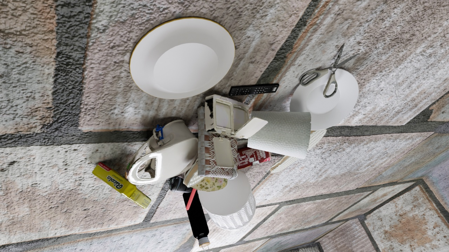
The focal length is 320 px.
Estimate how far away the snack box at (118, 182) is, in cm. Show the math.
Edge pixels: (95, 166), (149, 204)
Physical size ≈ 19.3 cm
Apparent size = √((149 − 95)² + (204 − 166)²) = 66 px
Depth = focal length × physical size / apparent size = 320 × 19.3 / 66 = 93.6 cm
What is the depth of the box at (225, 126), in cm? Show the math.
Edge pixels: (226, 97), (226, 168)
Physical size ≈ 17.6 cm
Apparent size = 168 − 97 = 71 px
Depth = focal length × physical size / apparent size = 320 × 17.6 / 71 = 79.3 cm
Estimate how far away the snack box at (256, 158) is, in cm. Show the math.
Edge pixels: (237, 165), (270, 155)
Physical size ≈ 11.7 cm
Apparent size = √((270 − 237)² + (165 − 155)²) = 34 px
Depth = focal length × physical size / apparent size = 320 × 11.7 / 34 = 110.1 cm
